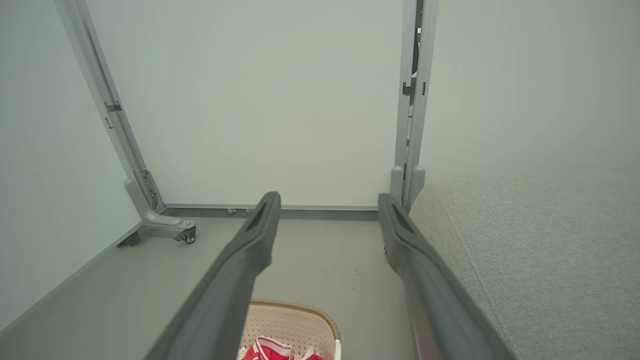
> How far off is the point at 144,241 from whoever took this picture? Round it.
The camera is separated from the point at 144,241 by 95 centimetres.
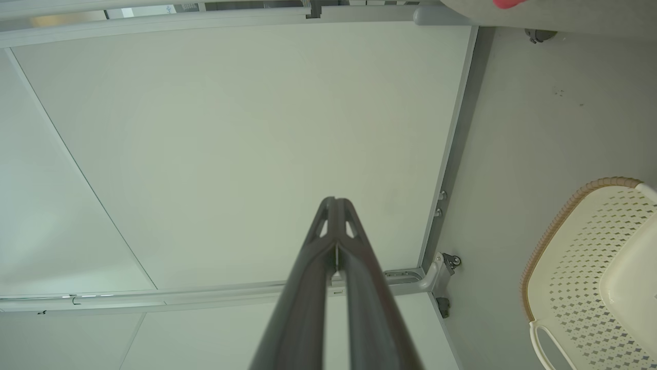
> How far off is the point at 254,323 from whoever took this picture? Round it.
The camera is separated from the point at 254,323 by 94 centimetres.
